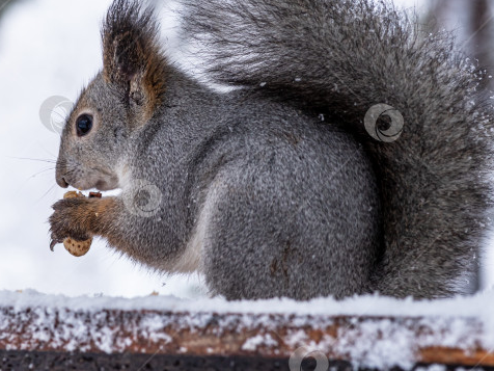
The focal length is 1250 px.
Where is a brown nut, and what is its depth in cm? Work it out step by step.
Location: (76, 243)
Edge pixels: (77, 256), (81, 192)
Size in the image = √((81 − 77)² + (256 − 192)²) = 64 px
Physical size ≈ 2.7 cm
Depth = focal length × physical size / size in the image = 1250 × 2.7 / 64 = 52.7 cm
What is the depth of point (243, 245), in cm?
46.5
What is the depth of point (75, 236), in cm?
52.7
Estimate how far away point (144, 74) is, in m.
0.54
